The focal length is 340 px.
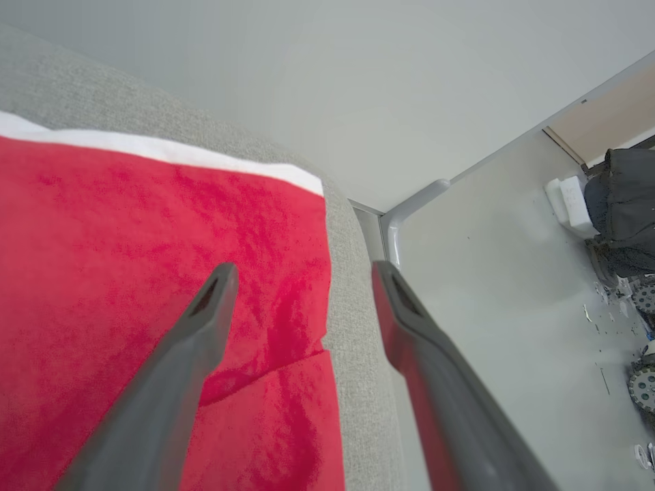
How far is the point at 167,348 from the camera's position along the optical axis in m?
0.071

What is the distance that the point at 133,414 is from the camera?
5.7 centimetres

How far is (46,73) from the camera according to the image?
0.171 meters

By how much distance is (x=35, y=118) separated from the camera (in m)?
0.155

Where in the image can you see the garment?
(58, 273)

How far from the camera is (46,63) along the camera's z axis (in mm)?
174

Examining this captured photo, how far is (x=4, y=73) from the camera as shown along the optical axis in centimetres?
15.4

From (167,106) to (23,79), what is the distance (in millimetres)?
83

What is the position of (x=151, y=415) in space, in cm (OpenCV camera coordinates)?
(-3.2, 3.1, 5.8)

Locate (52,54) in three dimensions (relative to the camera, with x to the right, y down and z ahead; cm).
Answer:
(-16.6, -11.7, 18.1)

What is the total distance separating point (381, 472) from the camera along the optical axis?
0.200 meters

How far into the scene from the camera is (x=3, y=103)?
0.147 m
